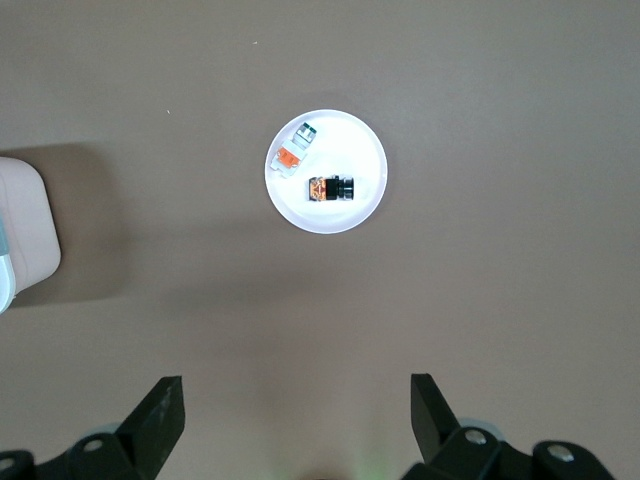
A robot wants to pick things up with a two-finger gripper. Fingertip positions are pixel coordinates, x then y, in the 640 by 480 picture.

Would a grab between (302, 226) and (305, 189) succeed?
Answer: No

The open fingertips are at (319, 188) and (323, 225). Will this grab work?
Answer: No

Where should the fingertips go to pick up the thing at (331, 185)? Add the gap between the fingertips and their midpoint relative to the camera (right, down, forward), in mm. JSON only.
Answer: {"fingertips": [[331, 167], [332, 206]], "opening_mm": 60, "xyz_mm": [14, -83, 594]}

